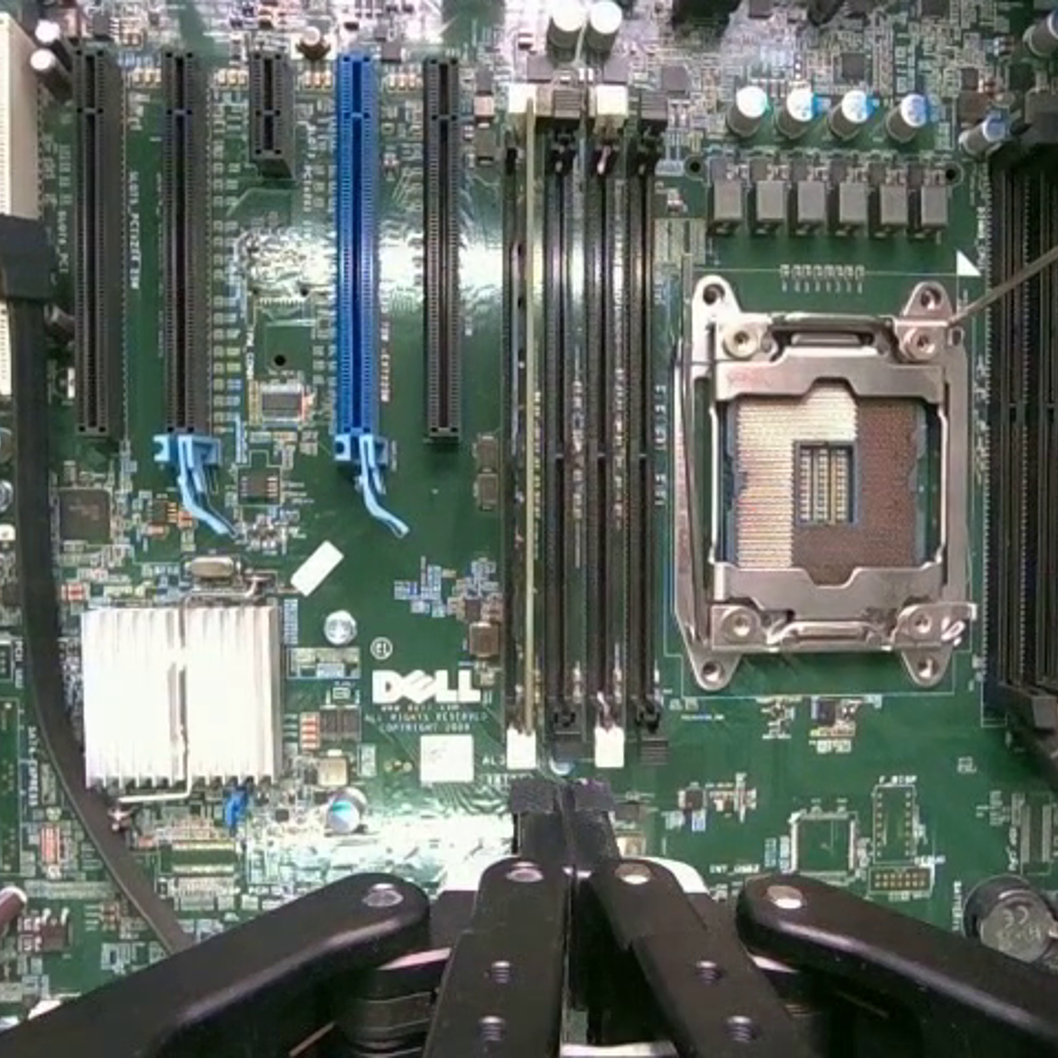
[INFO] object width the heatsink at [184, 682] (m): 0.045
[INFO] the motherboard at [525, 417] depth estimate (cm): 20.9
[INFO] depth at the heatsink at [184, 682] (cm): 20.4
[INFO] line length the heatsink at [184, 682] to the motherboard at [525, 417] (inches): 4.0
